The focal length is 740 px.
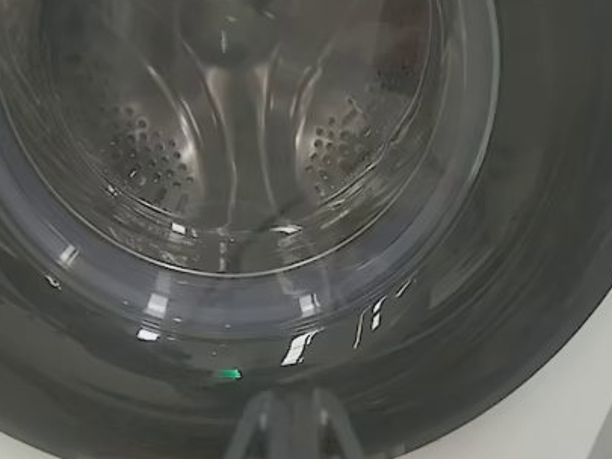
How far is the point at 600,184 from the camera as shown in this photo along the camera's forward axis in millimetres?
394

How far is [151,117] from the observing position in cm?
44.9

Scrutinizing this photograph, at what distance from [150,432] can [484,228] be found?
0.238 meters

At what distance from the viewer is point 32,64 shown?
424 mm

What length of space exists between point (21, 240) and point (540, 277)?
30.5cm

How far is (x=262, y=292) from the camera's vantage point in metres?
0.490

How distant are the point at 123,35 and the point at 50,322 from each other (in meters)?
0.173

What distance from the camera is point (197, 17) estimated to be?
421 millimetres

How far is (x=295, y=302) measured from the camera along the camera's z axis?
488mm

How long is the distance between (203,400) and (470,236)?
0.191m

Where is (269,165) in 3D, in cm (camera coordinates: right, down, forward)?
(-2.3, -3.9, 46.7)

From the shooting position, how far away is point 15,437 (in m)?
0.449

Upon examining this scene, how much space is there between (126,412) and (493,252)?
24.1cm

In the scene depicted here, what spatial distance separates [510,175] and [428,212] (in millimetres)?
62

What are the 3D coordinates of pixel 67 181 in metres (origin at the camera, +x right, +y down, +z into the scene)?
(-0.147, -0.029, 0.454)

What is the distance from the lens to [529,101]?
1.293 feet

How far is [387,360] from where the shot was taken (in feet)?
1.473

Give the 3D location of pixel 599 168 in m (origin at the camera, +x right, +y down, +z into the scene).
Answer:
(0.152, -0.031, 0.390)
